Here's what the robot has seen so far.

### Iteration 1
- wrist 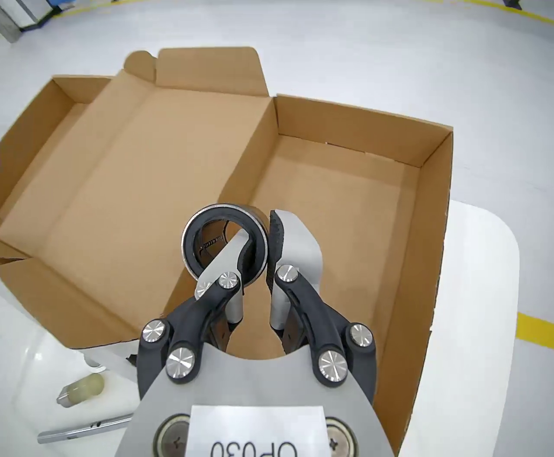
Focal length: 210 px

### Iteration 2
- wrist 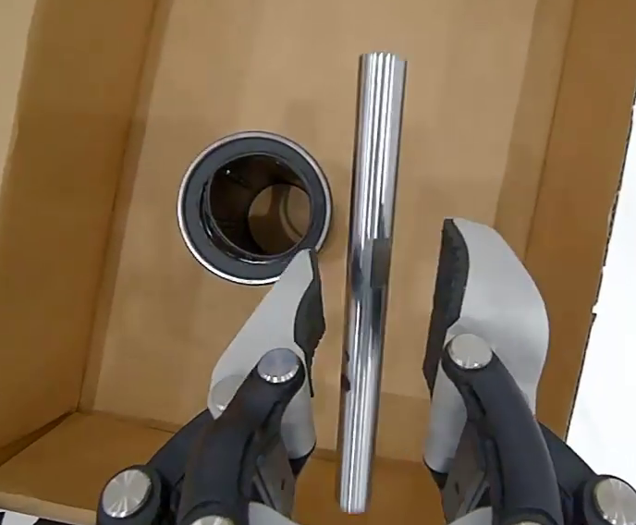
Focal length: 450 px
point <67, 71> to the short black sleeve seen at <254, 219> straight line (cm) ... 9.0
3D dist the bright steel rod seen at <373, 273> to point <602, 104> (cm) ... 13.0
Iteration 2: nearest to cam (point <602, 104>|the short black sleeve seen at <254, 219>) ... point <602, 104>
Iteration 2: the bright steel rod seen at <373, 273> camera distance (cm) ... 12.9
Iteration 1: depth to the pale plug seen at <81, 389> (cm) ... 23.3
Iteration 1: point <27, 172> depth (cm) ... 39.4
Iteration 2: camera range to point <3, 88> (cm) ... 16.2
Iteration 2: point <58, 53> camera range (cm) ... 17.5
